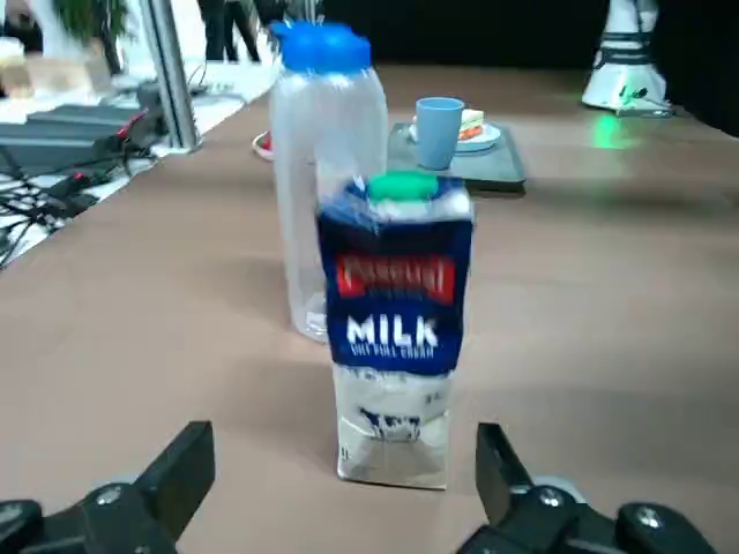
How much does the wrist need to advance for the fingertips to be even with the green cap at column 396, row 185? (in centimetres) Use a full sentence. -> Along where the gripper points, the separation between its tips and the green cap at column 396, row 185 is 8.4 centimetres.
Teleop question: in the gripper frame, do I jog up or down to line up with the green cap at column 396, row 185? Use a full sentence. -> To aim directly at the green cap at column 396, row 185, the end effector must shift, in its own frame, up.
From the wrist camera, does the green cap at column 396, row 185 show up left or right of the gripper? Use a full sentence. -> The green cap at column 396, row 185 lies to the gripper's right.
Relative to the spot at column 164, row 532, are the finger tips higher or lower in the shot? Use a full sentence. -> The finger tips are higher in the shot.
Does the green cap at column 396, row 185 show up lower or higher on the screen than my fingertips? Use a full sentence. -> The green cap at column 396, row 185 is higher in the frame.
